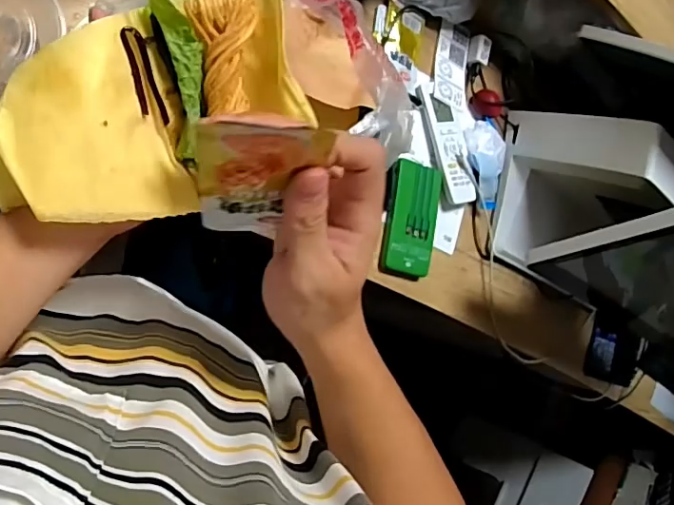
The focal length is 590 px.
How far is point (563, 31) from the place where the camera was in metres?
0.72

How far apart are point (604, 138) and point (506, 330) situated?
0.32 metres

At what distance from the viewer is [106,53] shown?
291 millimetres

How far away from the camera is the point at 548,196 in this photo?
792 mm

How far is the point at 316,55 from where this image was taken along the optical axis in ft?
1.91

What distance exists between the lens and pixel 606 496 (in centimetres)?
146.3

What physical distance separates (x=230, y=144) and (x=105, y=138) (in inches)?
3.62

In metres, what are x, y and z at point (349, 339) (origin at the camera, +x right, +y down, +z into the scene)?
(0.008, 0.048, 0.332)

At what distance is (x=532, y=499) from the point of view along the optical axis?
1.56 meters

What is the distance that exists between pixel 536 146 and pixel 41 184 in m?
0.67

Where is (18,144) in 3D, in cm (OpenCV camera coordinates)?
(-16.3, -6.2, 27.3)

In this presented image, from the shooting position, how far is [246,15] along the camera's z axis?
0.33m

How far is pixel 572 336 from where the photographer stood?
92.4 centimetres

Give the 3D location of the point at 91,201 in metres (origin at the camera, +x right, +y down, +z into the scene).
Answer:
(-0.127, -0.029, 0.287)

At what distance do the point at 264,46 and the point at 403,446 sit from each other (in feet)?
0.84

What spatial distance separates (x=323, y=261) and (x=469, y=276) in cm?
54.5

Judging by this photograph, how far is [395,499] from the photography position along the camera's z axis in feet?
1.16
